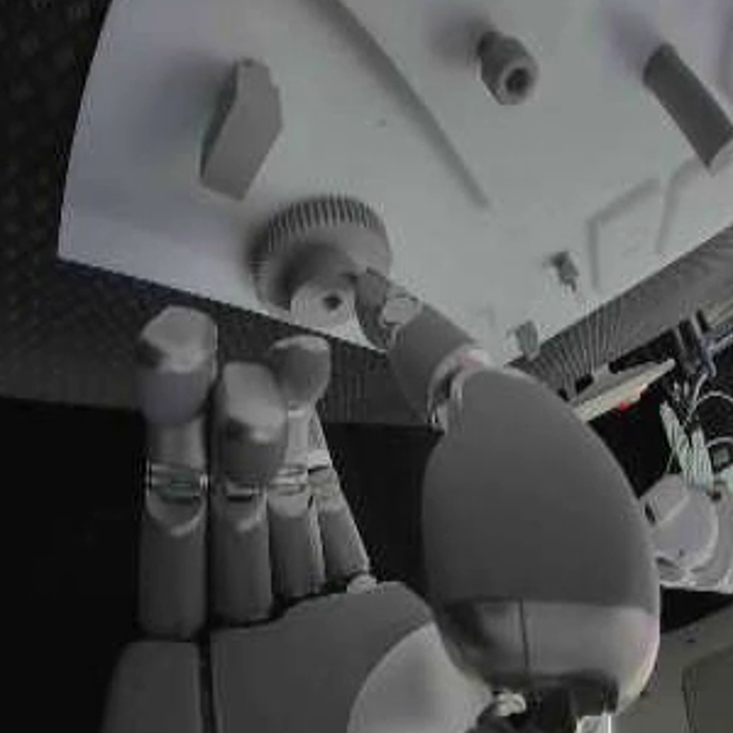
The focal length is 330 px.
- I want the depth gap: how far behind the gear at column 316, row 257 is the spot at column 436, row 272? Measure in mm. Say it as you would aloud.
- Fifty-six millimetres
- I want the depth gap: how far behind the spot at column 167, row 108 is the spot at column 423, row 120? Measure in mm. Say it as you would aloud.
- Twenty-eight millimetres
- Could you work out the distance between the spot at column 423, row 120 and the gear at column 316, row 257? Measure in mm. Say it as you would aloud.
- Fifty-six millimetres
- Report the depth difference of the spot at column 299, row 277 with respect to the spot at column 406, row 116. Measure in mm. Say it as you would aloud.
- Twenty-seven millimetres
